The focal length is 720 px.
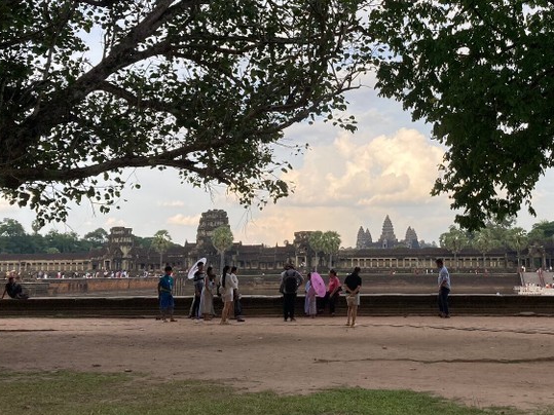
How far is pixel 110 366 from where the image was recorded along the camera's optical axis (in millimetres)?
9549

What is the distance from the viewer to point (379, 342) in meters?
11.6

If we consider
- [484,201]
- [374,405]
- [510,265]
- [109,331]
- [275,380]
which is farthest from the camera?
[510,265]

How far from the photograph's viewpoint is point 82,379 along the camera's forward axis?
835 centimetres

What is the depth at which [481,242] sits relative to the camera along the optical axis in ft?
232

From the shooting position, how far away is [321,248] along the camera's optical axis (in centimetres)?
7284

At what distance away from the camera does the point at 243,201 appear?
45.2 ft

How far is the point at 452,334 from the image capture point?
12.9m

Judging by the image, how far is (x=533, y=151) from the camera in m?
10.1

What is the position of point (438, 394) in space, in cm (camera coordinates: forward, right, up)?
(706, 158, -183)

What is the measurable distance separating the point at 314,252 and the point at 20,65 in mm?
57357

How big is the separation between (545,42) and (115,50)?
20.5 feet

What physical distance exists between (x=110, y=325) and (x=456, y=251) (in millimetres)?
52385

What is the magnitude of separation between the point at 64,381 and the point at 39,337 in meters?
5.81

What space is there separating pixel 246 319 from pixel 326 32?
7842 millimetres

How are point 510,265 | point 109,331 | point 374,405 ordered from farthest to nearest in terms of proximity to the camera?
1. point 510,265
2. point 109,331
3. point 374,405

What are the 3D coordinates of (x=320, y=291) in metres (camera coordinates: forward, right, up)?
(17.14, 1.04, -1.96)

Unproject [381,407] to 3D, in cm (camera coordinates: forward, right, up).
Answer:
(636, 92, -174)

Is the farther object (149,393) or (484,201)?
(484,201)

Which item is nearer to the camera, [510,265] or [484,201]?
[484,201]

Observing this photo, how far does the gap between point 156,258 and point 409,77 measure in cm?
6148

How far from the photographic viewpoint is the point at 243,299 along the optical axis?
705 inches

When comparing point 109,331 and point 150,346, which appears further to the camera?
point 109,331
